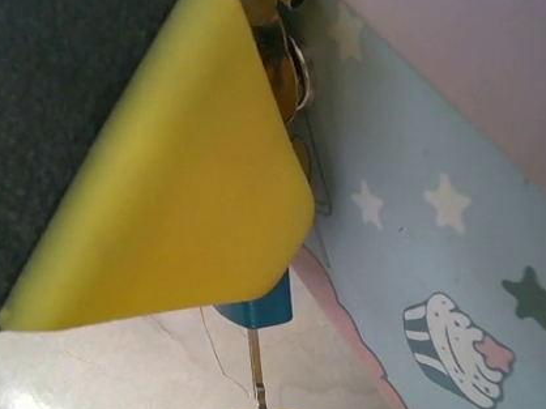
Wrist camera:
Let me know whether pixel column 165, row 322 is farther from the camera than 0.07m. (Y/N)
Y.
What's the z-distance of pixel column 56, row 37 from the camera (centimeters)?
Maybe 3.8cm.
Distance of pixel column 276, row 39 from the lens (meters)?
About 0.078m from the camera.
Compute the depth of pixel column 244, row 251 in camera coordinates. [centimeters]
It's about 6.0cm away.
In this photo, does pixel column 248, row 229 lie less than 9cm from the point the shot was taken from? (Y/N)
Y.
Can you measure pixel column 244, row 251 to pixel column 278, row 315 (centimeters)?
Somewhere around 2.1cm.
